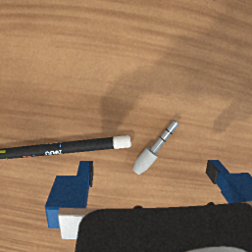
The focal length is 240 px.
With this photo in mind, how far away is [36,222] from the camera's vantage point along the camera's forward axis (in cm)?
20.5

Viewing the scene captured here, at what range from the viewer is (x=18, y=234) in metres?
0.208

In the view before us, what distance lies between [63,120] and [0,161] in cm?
6.8

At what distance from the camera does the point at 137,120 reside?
0.185 meters

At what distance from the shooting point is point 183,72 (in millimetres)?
177

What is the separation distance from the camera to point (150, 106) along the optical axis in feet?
0.600

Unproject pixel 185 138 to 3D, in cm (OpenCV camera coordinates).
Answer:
(4.8, 1.0, 19.3)

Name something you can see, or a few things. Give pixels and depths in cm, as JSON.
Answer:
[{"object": "plug", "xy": [151, 151], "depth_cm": 18.5}, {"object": "pen", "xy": [59, 148], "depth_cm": 17.7}]

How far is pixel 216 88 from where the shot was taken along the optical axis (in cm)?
18.3

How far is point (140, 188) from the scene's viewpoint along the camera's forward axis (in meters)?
0.202

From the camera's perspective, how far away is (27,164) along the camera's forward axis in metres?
0.188

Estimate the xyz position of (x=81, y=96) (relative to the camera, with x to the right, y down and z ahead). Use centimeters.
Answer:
(-3.2, -2.2, 17.6)
